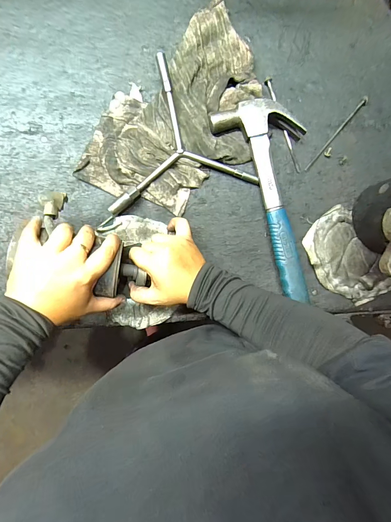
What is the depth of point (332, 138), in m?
0.436
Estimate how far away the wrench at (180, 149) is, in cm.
40.3
